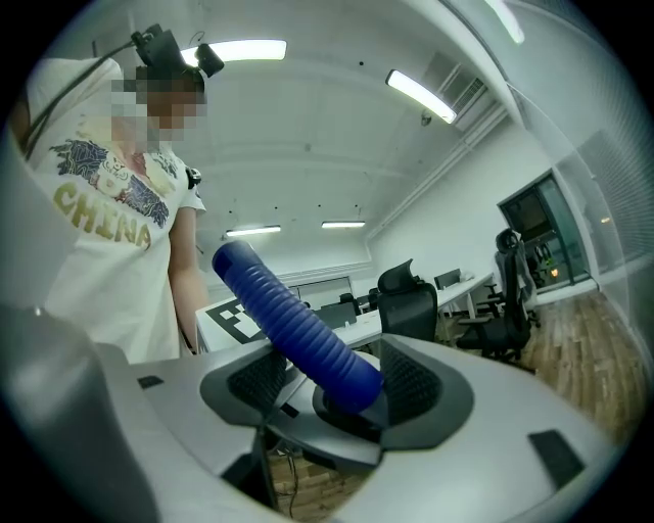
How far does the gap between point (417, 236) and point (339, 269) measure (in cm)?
254.8

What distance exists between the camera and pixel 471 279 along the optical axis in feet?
7.502

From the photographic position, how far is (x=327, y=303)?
16.828 ft

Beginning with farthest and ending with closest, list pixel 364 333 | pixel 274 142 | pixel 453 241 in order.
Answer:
pixel 453 241 → pixel 274 142 → pixel 364 333

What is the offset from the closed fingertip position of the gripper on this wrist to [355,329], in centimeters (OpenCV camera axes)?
(23.9, 58.4, 132.1)

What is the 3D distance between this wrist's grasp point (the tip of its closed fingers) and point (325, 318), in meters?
1.611

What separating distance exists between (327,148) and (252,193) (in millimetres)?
1816

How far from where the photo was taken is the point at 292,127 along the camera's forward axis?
1912 millimetres

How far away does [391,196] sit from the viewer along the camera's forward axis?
4092 millimetres

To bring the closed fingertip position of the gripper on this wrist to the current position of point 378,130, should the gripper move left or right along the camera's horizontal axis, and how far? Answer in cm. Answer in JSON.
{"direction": "right", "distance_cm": 85.0}

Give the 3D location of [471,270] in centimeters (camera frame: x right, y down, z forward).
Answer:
(278.0, 12.2, 244.3)

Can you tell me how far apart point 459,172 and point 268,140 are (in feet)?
11.756

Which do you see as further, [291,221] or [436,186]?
[291,221]

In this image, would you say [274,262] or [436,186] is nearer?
[436,186]

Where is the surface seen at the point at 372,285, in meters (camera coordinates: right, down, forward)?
(1.487, 0.778, 5.441)

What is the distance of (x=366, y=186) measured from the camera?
11.711 feet

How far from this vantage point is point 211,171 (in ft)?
6.927

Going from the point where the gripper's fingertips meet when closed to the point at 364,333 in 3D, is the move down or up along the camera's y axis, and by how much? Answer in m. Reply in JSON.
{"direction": "down", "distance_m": 0.512}

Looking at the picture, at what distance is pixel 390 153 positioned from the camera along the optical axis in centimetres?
271.5

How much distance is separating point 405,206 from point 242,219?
420.6 centimetres

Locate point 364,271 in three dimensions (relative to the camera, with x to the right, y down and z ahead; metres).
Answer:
(1.195, 0.262, 5.503)

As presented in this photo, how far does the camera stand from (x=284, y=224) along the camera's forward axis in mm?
4329

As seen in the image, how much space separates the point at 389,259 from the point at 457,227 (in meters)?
2.258

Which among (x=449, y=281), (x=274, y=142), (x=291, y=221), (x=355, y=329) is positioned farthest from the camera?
(x=291, y=221)

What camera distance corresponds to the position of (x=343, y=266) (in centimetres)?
508.1

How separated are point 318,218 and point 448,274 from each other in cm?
358.0

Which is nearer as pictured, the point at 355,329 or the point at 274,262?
the point at 355,329
